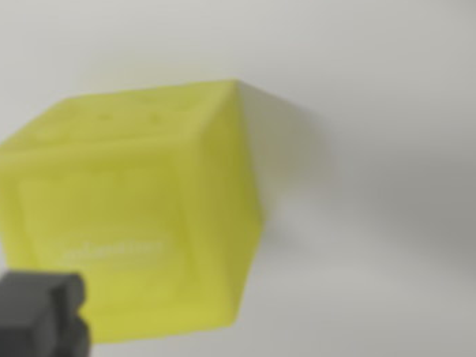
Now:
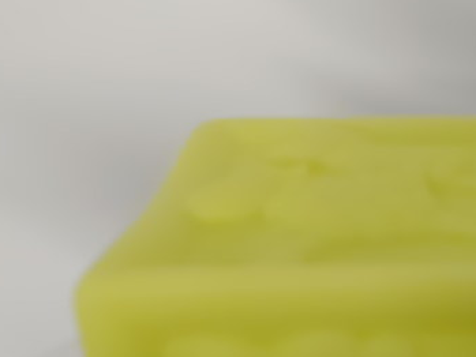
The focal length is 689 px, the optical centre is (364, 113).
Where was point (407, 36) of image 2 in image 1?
[181, 78]
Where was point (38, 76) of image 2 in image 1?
out of view
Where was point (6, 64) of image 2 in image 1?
out of view
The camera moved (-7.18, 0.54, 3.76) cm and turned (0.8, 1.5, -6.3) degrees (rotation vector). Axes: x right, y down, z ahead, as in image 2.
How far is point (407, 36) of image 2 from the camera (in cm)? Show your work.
Match in image 1: (181, 78)
Lens distortion: small
Corrected for the turn = (181, 78) rotated by (-0.8, -1.5, 6.3) degrees = (166, 66)
Disparity in x = 166 - 407 = -241 px
Pixels from centre = 166 - 364 = -198 px
Depth = (focal length × move right - pixels from centre × move ahead) / disparity = (689 × (-7.18) - (-198) × 3.76) / (-241) = (-4947.02 - (-744.48)) / (-241) = -4202.54 / (-241) = 17.4 cm
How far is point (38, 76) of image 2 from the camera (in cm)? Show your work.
Match in image 1: out of view, so can't triangulate
Depth by eye ≈ 17.8 cm
